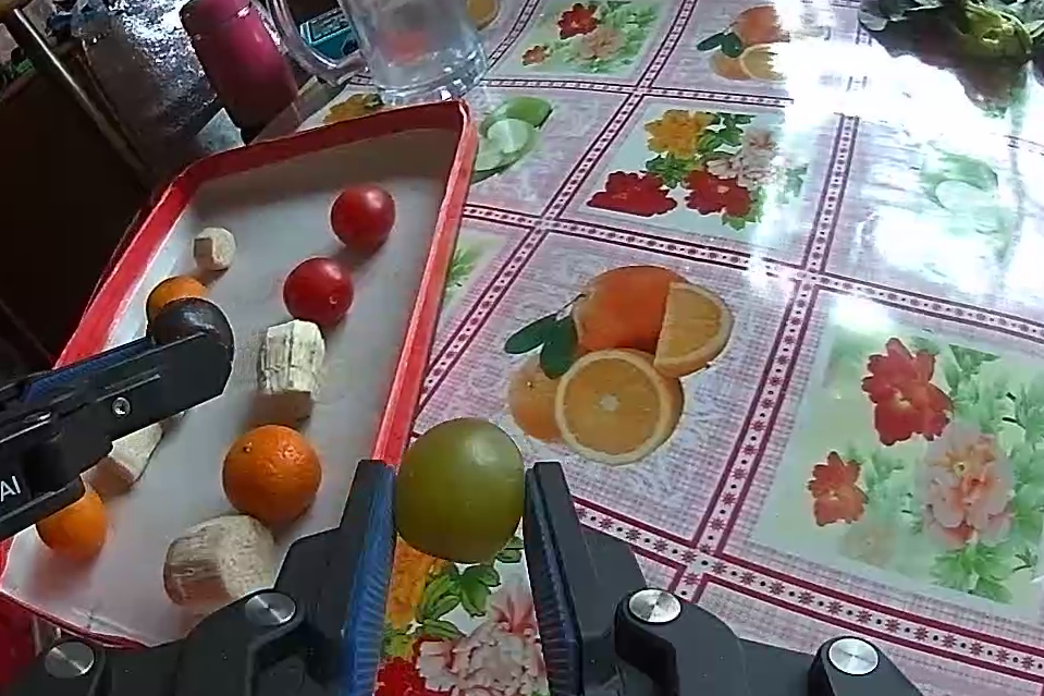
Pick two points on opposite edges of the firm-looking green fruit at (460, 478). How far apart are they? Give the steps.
Real size: about 2.8 cm
Edges: (458, 563), (462, 417)
Size in pixels = sqrt((462 - 458)^2 + (563 - 417)^2) = 146 px
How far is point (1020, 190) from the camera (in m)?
0.221
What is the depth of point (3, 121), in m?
0.969
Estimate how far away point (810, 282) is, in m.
0.235
